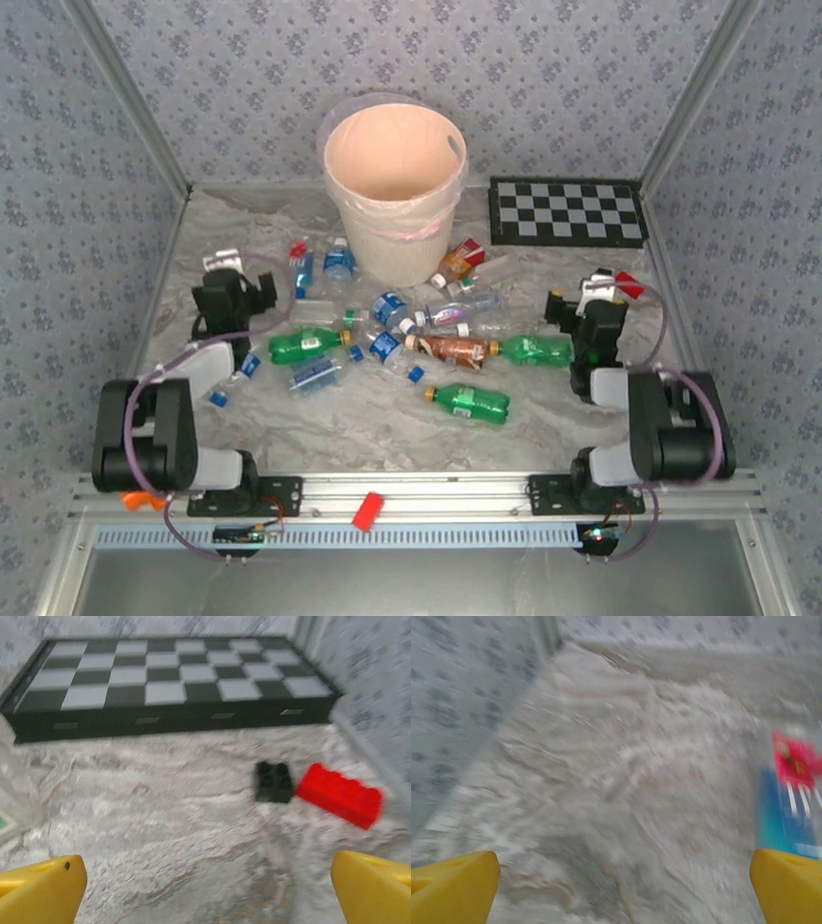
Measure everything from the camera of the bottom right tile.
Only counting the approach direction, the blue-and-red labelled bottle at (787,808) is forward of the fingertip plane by 6.9 cm.
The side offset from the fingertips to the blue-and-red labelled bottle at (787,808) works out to 10.7 cm to the right.
